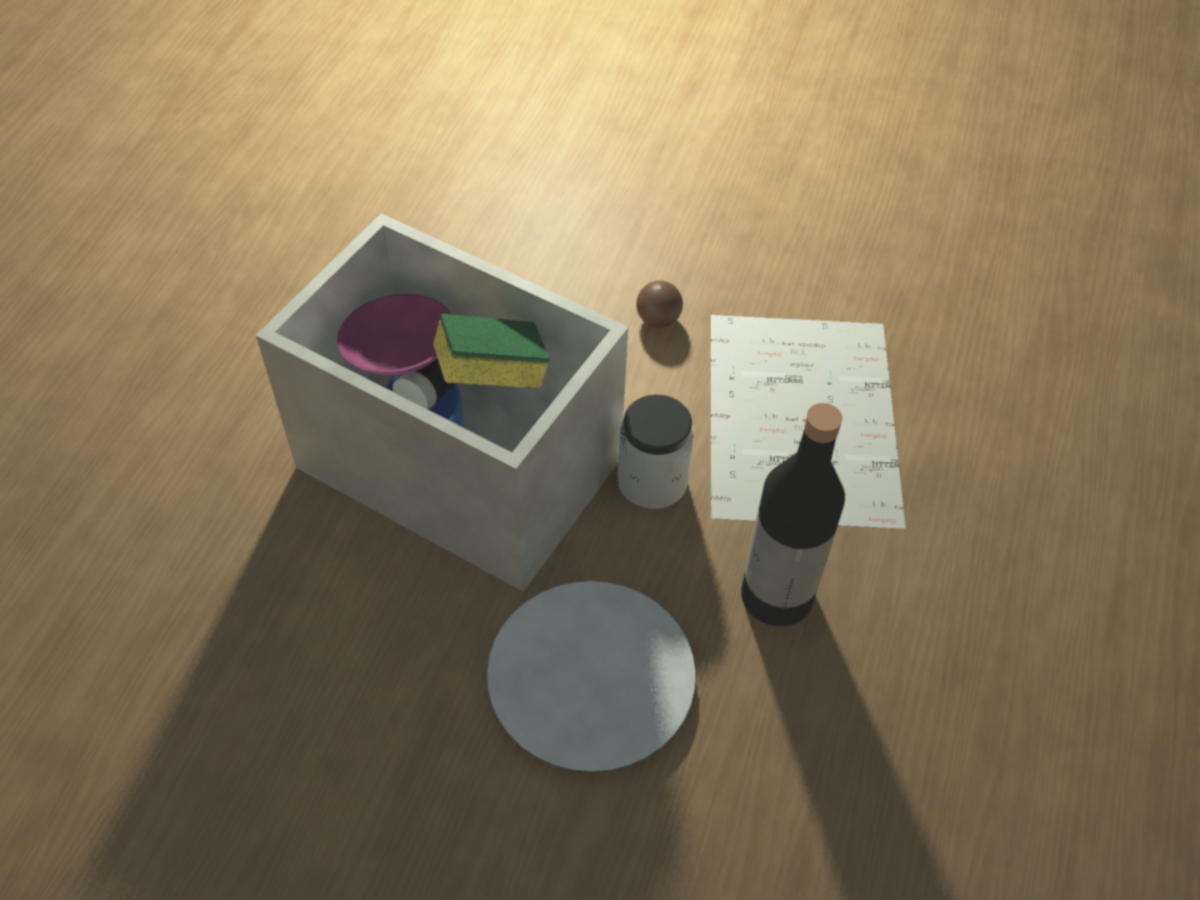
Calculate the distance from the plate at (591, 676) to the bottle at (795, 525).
approx. 0.9 feet
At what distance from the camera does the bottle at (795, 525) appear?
approx. 3.7 feet
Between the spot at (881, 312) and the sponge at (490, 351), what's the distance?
approx. 1.9 feet
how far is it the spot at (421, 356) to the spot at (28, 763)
approx. 1.8 feet
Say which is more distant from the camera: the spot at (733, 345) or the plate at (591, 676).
the spot at (733, 345)
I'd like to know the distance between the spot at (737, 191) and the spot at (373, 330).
approx. 1.9 feet
